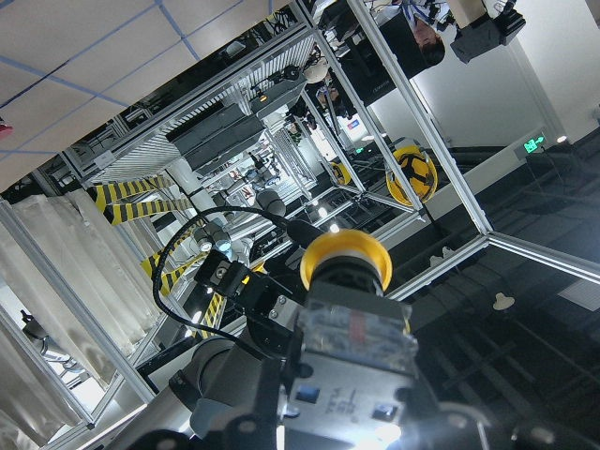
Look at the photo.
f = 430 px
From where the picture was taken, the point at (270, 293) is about 33cm away.
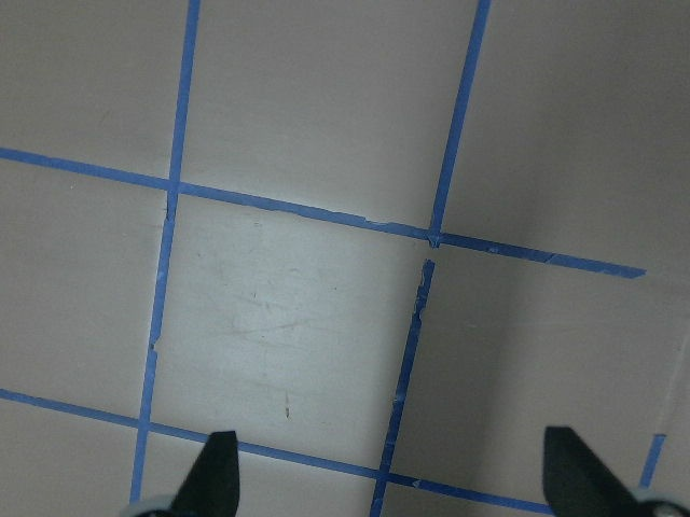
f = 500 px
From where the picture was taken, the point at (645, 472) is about 47cm away.
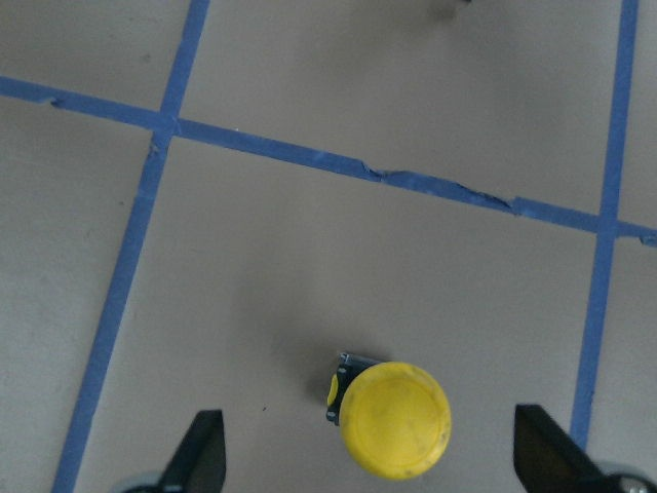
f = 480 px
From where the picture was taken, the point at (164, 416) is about 23cm away.
